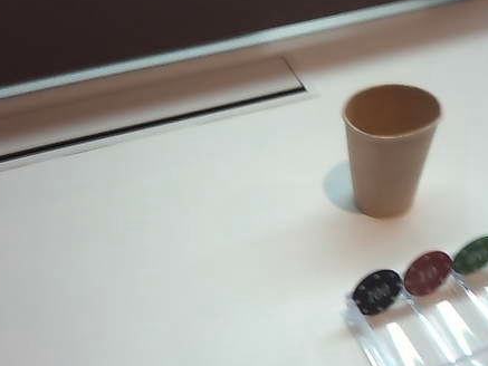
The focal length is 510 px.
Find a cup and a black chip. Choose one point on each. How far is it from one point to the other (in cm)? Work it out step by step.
Cup: at (389, 148), depth ≈ 36.6 cm
Black chip: at (378, 292), depth ≈ 34.6 cm
Gap across the image ≈ 10.2 cm
Depth gap = 36.6 - 34.6 = 2.0 cm
Straight-line distance = √(gap across the image² + depth gap²) = √(10.2² + 2.0²) = 10.4 cm
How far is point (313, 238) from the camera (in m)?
0.417
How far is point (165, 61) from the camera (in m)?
0.655
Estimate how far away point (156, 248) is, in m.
0.419
